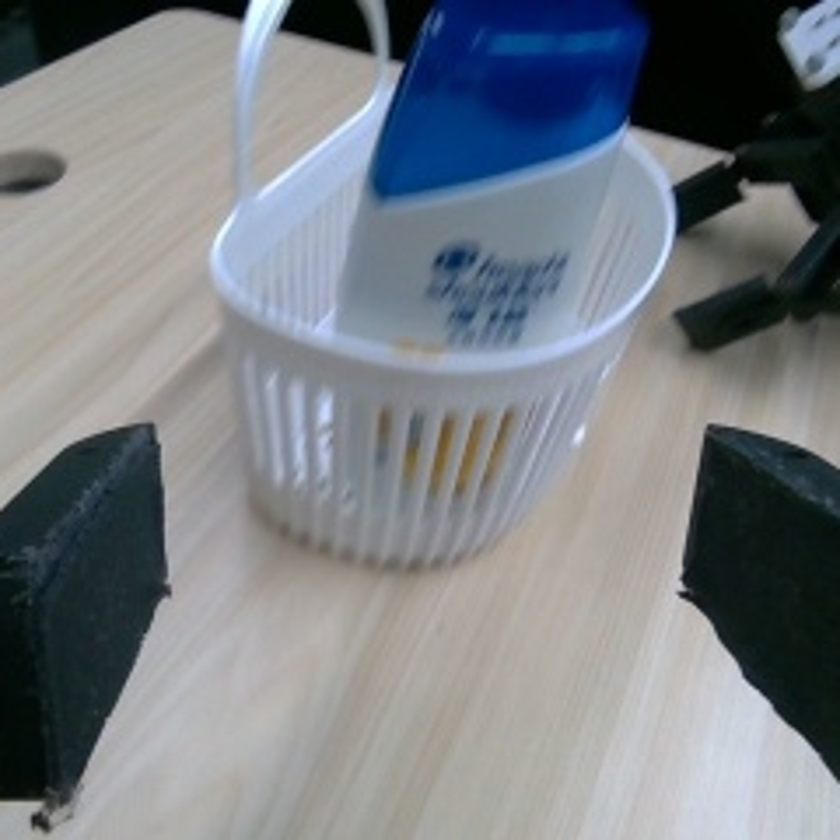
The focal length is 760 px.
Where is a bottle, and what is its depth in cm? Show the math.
Pixel: (484, 229)
Edges: (379, 140), (603, 196)
Size in pixels = sqrt((603 - 379)^2 + (196 - 140)^2) = 231 px
Real size: about 5.1 cm
Depth = focal length * real size / size in pixels = 760 * 5.1 / 231 = 16.8 cm
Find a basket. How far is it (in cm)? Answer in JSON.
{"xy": [442, 474], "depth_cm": 21.7}
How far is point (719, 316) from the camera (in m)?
0.322
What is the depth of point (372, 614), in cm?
24.5
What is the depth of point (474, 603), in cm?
25.0
